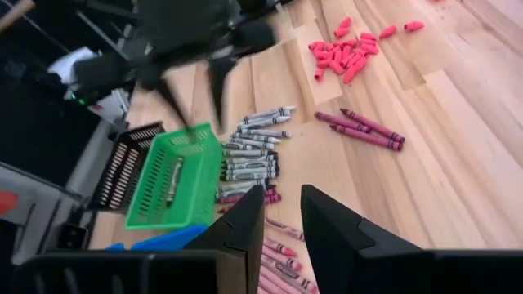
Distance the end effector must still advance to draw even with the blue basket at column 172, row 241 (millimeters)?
158 mm
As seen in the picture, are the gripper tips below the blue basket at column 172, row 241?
no
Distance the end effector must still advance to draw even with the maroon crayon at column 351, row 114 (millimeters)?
241 mm
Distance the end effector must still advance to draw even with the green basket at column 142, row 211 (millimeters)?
224 mm
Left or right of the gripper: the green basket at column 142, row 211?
left
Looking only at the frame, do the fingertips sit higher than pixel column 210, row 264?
yes
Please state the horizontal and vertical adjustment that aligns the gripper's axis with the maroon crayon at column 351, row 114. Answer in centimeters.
right 10.9 cm; down 2.4 cm
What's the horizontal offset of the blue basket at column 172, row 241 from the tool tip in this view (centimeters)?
left 11.4 cm
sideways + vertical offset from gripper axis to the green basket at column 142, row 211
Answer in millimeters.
left 176 mm; down 159 mm
